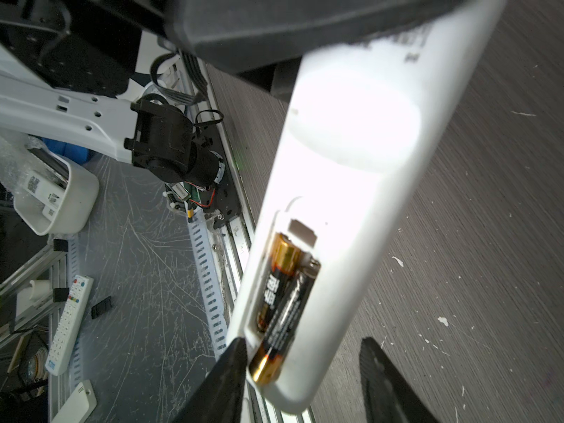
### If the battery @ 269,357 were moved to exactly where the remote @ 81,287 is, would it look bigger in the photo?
No

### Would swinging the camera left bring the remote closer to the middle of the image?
Yes

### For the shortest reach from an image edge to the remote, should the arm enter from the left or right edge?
Left

